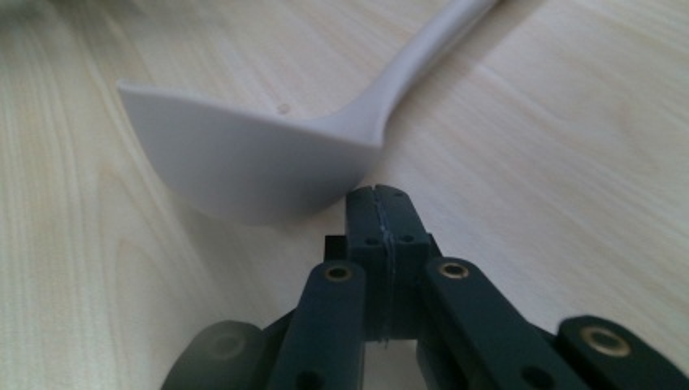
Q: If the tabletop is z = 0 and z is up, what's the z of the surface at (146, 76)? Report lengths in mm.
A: around 0 millimetres
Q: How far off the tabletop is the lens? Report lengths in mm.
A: around 111 millimetres
